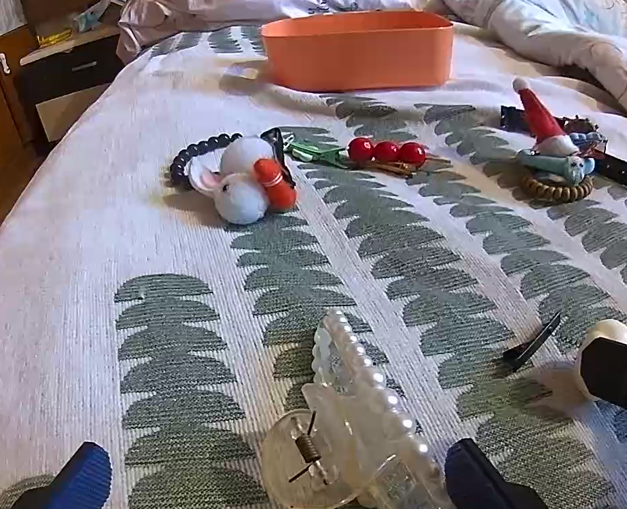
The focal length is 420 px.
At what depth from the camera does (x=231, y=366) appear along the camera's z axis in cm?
15.8

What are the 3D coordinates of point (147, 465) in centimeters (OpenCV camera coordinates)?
(-5.7, 7.1, 12.2)

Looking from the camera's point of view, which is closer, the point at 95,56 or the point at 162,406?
the point at 162,406

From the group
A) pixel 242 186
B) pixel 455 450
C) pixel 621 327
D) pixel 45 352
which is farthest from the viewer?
pixel 242 186

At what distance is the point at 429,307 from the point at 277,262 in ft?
0.252

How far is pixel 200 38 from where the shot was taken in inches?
28.35

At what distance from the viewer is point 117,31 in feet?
3.775

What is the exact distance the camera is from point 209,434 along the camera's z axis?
0.134 m

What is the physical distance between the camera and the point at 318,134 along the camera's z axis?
0.337m

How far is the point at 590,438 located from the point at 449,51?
382 mm

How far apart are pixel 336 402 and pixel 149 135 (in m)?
0.296

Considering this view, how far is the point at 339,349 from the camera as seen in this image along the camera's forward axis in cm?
14.7

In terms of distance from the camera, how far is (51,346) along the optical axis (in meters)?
0.160

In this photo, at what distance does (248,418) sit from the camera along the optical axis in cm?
14.1

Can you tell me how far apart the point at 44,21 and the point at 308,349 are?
186.9 cm

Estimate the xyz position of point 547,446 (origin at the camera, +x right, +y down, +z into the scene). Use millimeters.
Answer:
(93, 69, 131)

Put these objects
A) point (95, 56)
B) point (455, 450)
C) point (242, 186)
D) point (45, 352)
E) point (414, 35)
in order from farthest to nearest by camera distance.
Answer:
1. point (95, 56)
2. point (414, 35)
3. point (242, 186)
4. point (45, 352)
5. point (455, 450)

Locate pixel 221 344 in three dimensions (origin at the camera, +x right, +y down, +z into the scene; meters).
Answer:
(-0.038, 0.037, 0.166)

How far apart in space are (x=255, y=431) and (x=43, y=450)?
0.084 m

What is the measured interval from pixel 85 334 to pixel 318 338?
10.4cm

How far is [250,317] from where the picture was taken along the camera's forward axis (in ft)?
0.586

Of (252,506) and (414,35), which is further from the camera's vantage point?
(414,35)

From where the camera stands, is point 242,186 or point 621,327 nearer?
point 621,327
